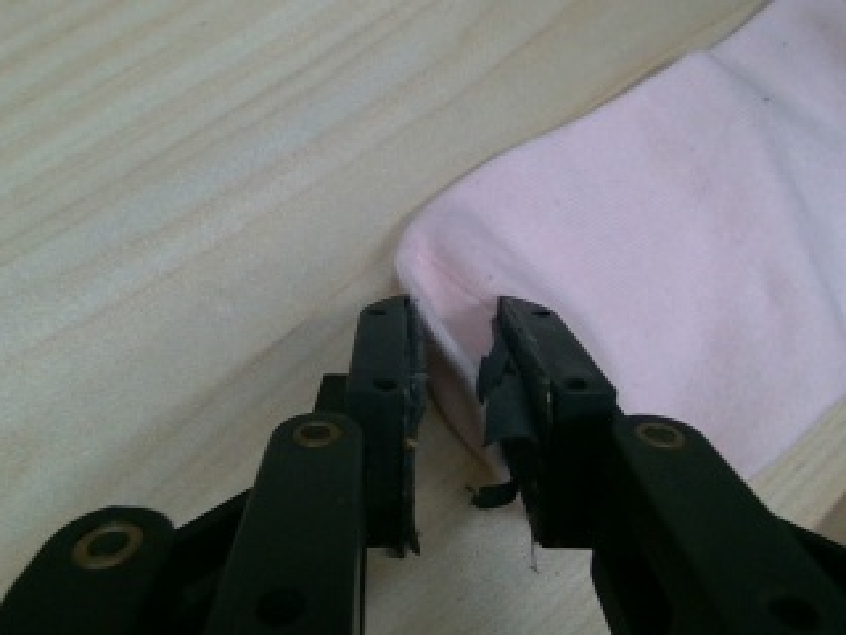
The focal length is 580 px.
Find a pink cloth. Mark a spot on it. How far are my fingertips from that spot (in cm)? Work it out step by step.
Where the fingertips would meet: pixel (453, 355), depth ≈ 11.4 cm
Pink cloth: pixel (728, 218), depth ≈ 13.0 cm
Ahead = object depth − fingertip depth = 13.0 − 11.4 = 1.6 cm
Right of the fingertips ≈ 6.4 cm
Down from the fingertips ≈ -3.0 cm
Distance = √(ahead² + right² + down²) = √(1.6² + 6.4² + (-3.0)²) = 7.2 cm
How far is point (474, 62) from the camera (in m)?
0.130
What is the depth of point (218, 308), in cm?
11.1
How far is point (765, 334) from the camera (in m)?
0.127
